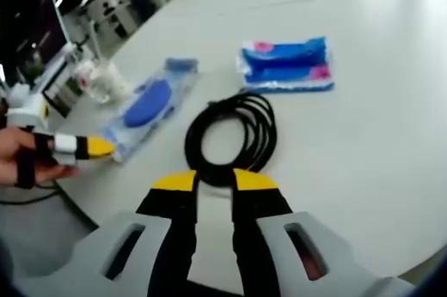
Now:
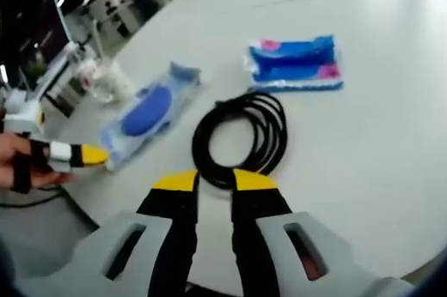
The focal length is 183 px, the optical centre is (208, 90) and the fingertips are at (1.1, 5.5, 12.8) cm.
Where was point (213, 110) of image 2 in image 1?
[206, 110]
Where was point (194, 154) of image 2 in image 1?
[187, 154]
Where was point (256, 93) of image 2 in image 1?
[248, 94]
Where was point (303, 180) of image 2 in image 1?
[292, 178]
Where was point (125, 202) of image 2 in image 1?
[123, 200]
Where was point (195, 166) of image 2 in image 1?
[188, 165]
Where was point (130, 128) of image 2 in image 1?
[131, 121]
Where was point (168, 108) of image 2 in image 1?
[168, 99]
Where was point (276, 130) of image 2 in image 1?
[266, 130]
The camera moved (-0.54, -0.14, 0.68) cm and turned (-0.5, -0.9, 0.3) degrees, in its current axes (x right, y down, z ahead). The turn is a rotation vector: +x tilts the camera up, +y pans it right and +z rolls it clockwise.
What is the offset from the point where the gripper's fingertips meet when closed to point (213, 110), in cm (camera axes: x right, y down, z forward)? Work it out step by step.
In image 1: (206, 110)
Lens distortion: small
Corrected for the turn = (206, 110) rotated by (0.5, 0.9, -0.3) degrees = (209, 108)
Shift in x = 209 - 213 = -4 px, too small to triangulate
Depth by eye: about 22.6 cm
Right of the camera = (x - centre x) * depth / focal length = (213 - 208) * 22.6 / 183 = 0.6 cm
Down from the camera = (y - centre y) * depth / focal length = (110 - 90) * 22.6 / 183 = 2.5 cm
Offset = (right, down, depth) - fingertips = (0.6, 2.5, 22.6) - (1.1, 5.5, 12.8) = (-0.5, -3.0, 9.8) cm
Would the fingertips close on that exact spot? no
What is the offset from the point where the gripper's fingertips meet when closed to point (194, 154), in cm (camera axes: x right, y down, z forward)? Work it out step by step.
In image 1: (187, 154)
Lens distortion: small
Corrected for the turn = (187, 154) rotated by (0.5, 0.9, -0.3) degrees = (190, 152)
Shift in x = 190 - 194 = -4 px, too small to triangulate
Depth by eye: about 19.6 cm
Right of the camera: about -1.5 cm
Down from the camera: about 7.3 cm
Offset = (right, down, depth) - fingertips = (-1.5, 7.3, 19.6) - (1.1, 5.5, 12.8) = (-2.6, 1.8, 6.8) cm
Would the fingertips close on that exact spot? no
